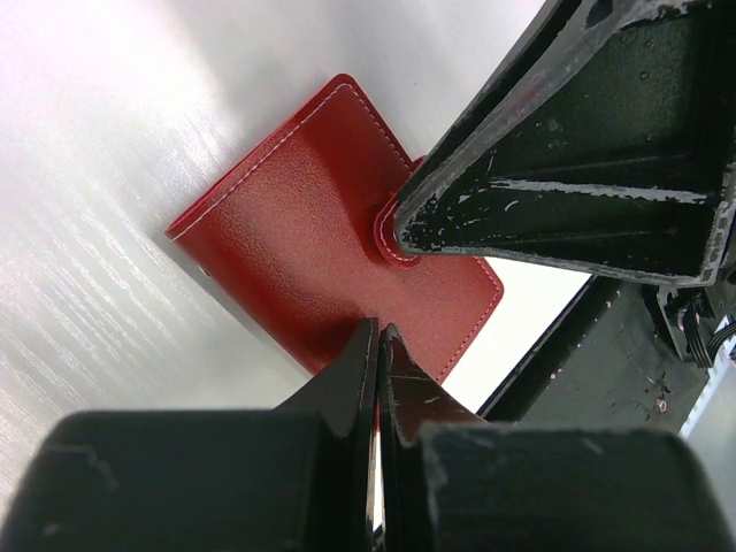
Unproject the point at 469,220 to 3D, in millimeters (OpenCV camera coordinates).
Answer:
(27, -16, 128)

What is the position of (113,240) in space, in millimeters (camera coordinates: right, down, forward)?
(-73, -10, 125)

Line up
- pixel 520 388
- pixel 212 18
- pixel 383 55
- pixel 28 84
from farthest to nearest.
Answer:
pixel 520 388 > pixel 383 55 > pixel 212 18 > pixel 28 84

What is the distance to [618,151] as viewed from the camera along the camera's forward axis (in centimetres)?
10.4

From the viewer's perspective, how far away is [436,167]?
0.130 metres

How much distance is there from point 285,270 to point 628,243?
0.316 ft

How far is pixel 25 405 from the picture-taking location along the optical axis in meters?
0.117

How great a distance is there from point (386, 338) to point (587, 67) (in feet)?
0.265

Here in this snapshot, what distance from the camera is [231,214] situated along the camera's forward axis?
13.0 cm

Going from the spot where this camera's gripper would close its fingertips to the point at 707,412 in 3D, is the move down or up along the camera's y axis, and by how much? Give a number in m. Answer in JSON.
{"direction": "down", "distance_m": 0.074}

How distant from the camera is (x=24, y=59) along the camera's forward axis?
11.2 centimetres

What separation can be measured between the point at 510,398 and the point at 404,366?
0.132m

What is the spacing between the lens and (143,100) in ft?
0.413

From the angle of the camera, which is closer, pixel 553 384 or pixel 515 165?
pixel 515 165

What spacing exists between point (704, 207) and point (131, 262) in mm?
145

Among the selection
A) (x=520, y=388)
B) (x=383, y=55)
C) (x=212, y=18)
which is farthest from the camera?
(x=520, y=388)

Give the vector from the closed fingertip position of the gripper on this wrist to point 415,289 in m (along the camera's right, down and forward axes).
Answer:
(0.014, -0.015, 0.013)

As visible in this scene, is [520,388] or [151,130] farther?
[520,388]

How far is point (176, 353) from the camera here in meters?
0.135

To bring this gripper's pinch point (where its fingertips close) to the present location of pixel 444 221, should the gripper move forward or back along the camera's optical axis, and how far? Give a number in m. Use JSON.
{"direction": "back", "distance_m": 0.019}

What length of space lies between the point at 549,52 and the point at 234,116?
9.2 cm

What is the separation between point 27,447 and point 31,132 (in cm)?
8.2

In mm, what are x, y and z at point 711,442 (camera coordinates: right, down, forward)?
(237, 116, 312)

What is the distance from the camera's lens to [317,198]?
142 mm

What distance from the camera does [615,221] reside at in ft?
0.379

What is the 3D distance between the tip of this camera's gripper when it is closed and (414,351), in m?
0.022

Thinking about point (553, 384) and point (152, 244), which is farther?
point (553, 384)
